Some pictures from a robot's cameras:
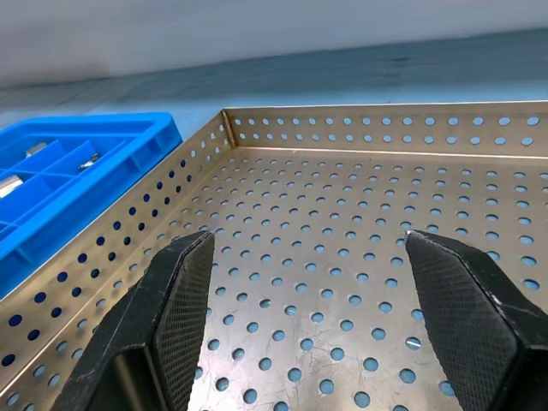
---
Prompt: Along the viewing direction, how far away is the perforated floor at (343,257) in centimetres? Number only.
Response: 19.1

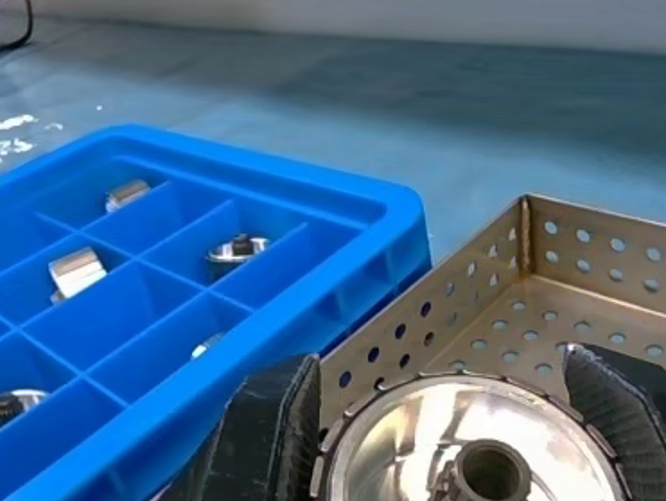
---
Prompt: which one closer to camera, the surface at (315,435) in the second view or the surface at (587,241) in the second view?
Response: surface at (315,435) in the second view

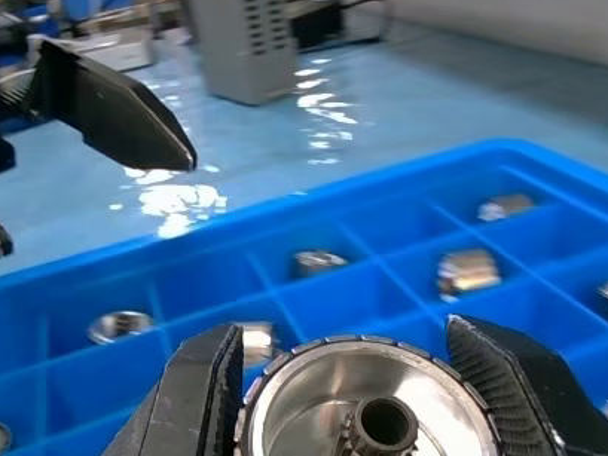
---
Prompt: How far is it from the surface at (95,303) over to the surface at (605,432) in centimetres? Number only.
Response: 26.0

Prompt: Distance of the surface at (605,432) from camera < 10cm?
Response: yes

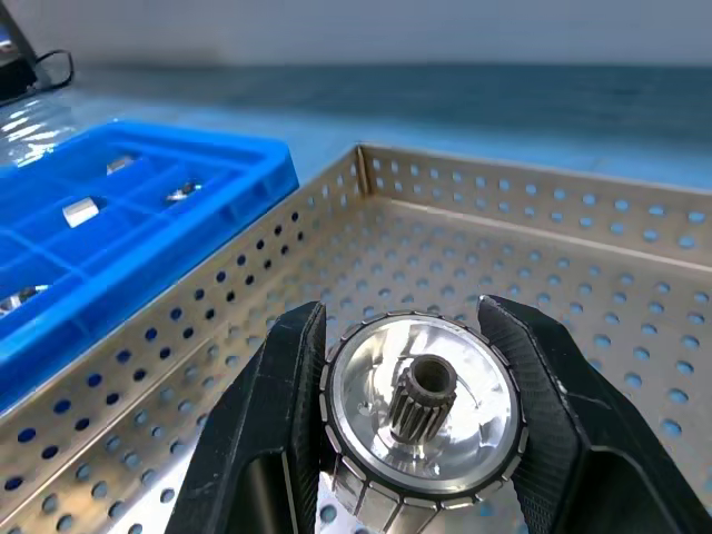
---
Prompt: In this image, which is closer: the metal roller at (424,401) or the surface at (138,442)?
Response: metal roller at (424,401)

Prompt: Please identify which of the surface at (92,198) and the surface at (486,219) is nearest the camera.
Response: surface at (486,219)

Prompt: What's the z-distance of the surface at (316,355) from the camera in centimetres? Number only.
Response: 8.1

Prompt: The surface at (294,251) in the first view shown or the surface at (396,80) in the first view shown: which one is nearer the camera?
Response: surface at (294,251) in the first view shown

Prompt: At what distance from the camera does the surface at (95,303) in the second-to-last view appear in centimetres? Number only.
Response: 28.8

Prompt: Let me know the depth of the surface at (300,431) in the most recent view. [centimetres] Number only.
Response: 6.3

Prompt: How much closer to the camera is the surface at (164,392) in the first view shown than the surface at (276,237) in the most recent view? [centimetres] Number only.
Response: 19.4

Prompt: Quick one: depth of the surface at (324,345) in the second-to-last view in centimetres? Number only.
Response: 8.9

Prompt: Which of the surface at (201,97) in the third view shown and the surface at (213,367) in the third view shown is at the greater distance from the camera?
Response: surface at (201,97) in the third view shown

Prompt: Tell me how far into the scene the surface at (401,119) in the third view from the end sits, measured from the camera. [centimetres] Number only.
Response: 48.6

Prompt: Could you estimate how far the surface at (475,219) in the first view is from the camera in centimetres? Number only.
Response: 19.0

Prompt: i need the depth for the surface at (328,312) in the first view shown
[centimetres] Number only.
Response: 16.7

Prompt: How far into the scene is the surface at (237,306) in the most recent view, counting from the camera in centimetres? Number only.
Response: 24.3

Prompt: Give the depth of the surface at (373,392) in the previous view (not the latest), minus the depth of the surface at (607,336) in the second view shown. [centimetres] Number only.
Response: -17.6

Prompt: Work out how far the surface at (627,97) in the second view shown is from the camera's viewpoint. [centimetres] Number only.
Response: 43.8

